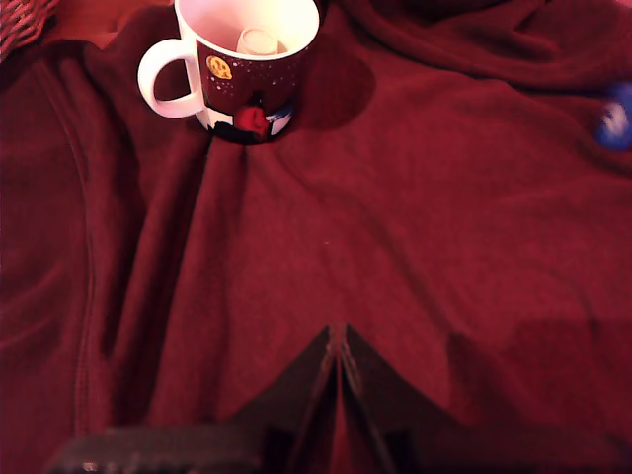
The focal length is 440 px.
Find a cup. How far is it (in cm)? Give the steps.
Pixel: (229, 68)
Endpoints: (168, 39), (302, 79)
Apparent size = sqrt((302 - 168)^2 + (79 - 39)^2) = 140 px
Physical size ≈ 7.9 cm
Distance from the camera = focal length * physical size / apparent size = 440 * 7.9 / 140 = 24.8 cm
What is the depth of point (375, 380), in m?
0.093
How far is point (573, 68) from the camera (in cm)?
35.7
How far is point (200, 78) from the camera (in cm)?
26.4
